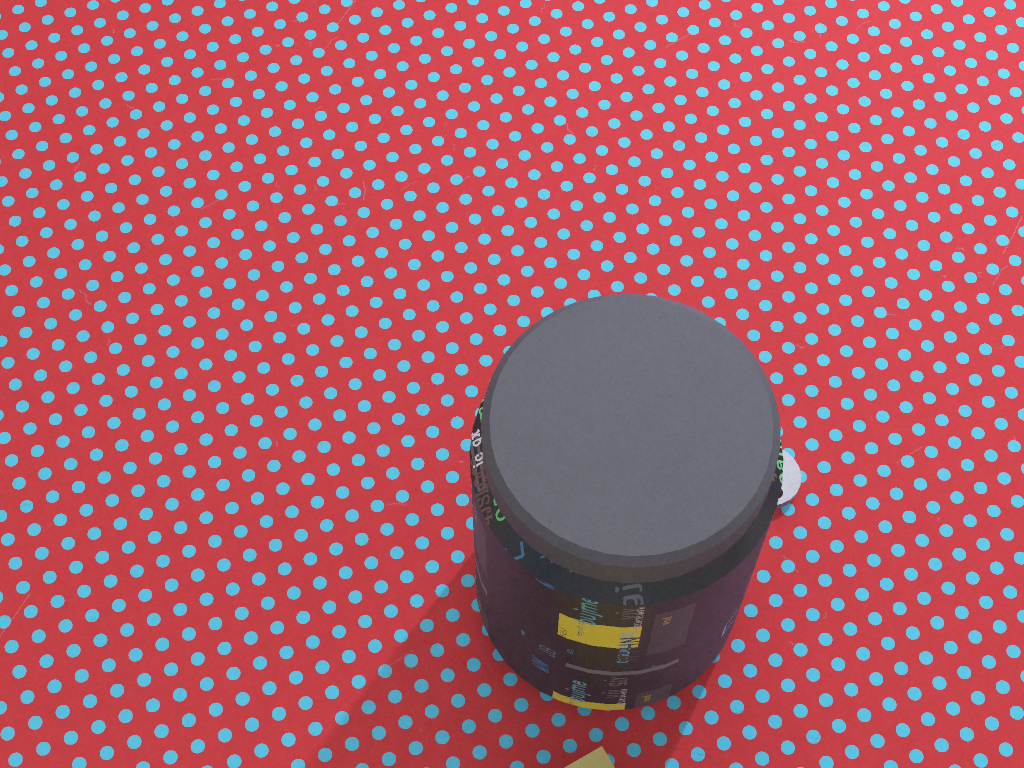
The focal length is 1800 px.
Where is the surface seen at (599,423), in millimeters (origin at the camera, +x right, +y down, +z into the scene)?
(21, 9, 427)

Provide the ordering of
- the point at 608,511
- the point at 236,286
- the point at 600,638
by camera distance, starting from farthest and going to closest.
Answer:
the point at 236,286 → the point at 600,638 → the point at 608,511

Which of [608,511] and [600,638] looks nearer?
[608,511]

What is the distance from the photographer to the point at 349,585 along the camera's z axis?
53.6 cm

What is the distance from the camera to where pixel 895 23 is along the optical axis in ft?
2.046

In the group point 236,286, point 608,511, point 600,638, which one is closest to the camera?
point 608,511

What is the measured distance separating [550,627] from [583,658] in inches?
0.72

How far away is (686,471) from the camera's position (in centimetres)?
42.2

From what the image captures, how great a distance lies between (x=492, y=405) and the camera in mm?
429

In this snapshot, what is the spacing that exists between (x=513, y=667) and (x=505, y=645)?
0.014 m

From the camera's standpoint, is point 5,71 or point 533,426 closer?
point 533,426

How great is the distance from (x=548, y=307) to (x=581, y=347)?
0.463ft

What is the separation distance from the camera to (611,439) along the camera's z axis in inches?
16.74

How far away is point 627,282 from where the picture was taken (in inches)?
22.82

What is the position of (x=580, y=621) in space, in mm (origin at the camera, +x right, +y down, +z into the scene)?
(17, 59, 446)

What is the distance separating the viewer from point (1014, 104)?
1.999ft

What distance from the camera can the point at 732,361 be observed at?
17.08 inches

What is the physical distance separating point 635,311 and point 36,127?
0.260 metres

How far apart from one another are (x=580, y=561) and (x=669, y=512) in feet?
0.077

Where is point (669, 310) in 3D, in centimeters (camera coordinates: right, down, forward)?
(3.8, -1.8, 44.0)

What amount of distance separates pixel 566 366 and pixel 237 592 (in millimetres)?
153

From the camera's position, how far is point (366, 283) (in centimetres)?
57.9
